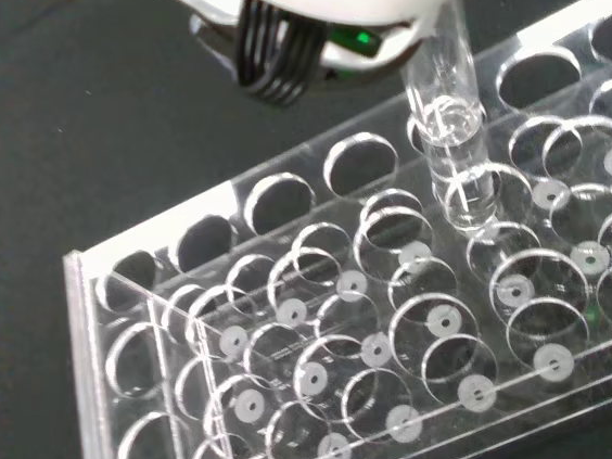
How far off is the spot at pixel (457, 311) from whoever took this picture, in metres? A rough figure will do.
0.21 m.
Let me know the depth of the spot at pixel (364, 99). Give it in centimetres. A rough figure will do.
27 cm.
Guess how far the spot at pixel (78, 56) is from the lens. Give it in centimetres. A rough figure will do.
34 cm.
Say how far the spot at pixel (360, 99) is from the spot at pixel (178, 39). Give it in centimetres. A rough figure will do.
11 cm.
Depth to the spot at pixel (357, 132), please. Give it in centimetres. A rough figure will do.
18 cm.
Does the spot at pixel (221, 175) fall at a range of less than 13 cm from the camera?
No.
